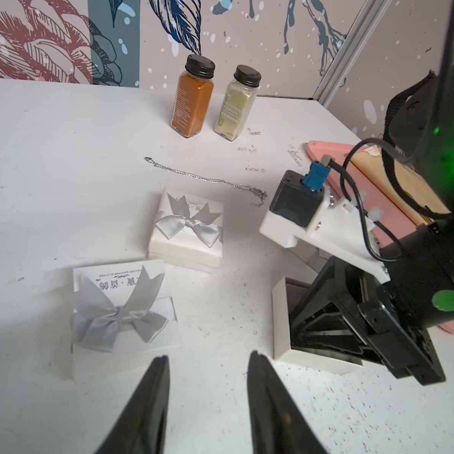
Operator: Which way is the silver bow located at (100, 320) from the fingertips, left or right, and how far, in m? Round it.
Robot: left: 0.08 m
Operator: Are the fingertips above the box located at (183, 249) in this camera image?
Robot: no
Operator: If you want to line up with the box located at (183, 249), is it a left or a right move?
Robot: left
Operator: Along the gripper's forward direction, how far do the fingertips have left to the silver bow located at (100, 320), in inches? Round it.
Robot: ~3 in
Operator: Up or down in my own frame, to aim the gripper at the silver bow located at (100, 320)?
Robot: down
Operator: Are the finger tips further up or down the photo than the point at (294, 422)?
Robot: up
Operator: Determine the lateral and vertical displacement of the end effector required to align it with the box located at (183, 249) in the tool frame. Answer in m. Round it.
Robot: left: 0.02 m, then down: 0.05 m
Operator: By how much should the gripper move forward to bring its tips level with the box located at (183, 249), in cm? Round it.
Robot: ~15 cm
